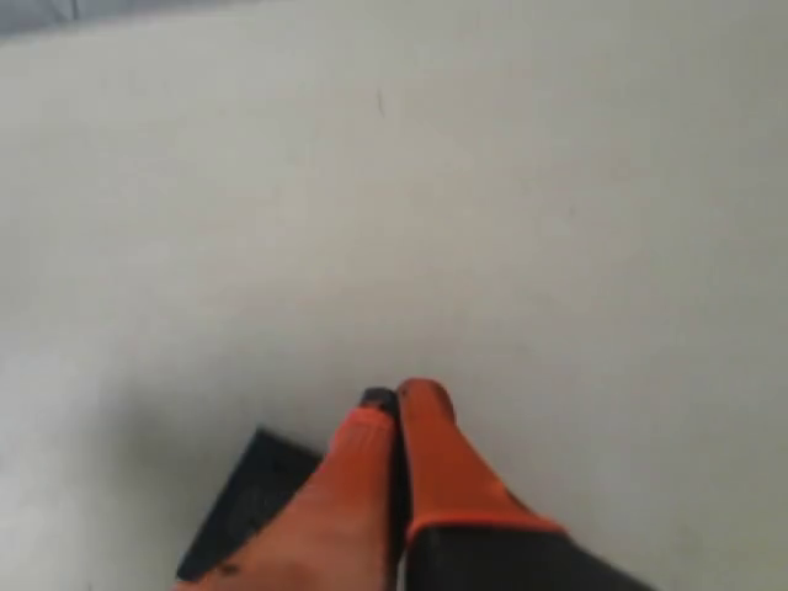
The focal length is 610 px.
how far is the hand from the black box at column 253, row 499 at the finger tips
222 mm

